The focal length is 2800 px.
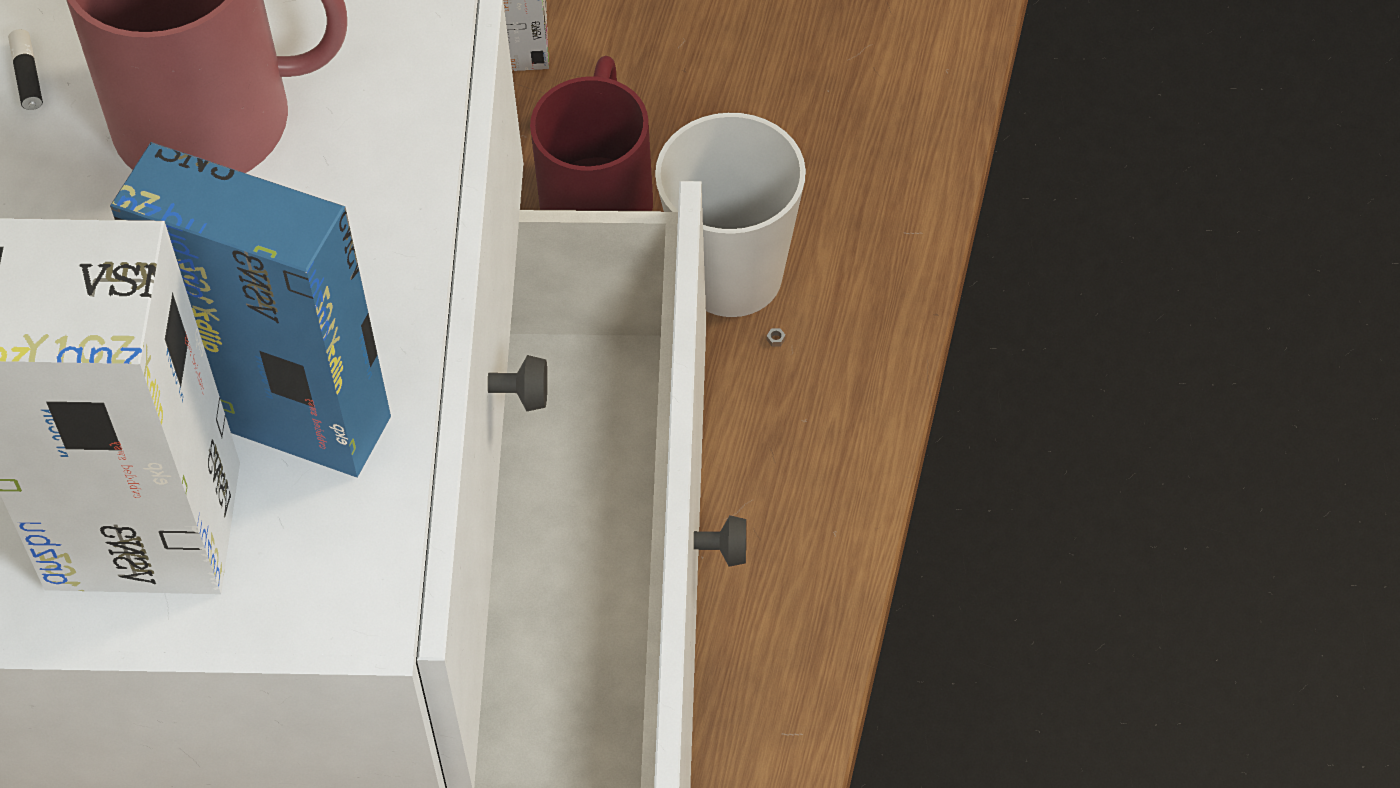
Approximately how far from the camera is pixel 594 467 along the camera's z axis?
1.603m

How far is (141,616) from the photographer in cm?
121.0

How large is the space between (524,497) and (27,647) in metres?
0.436

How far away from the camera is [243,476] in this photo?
1.247 meters

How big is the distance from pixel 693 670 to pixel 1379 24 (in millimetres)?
1577

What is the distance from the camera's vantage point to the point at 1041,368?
262.5cm

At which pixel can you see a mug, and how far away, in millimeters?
[592, 138], 1715 millimeters

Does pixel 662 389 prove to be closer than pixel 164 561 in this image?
No

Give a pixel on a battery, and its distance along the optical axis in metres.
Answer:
(25, 69), 1.360 metres

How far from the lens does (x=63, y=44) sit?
1381mm

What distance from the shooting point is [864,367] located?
1650 millimetres

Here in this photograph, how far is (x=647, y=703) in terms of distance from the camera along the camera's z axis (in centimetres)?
139.7

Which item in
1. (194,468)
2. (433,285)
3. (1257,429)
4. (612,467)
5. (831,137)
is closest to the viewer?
(194,468)

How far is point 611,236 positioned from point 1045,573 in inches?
40.93

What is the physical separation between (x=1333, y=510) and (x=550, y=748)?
1.222m

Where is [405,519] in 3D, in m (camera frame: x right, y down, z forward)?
(-0.130, 0.055, 1.233)

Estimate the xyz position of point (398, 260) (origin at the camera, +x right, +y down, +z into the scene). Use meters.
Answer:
(-0.141, -0.062, 1.308)

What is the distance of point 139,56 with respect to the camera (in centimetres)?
124.9
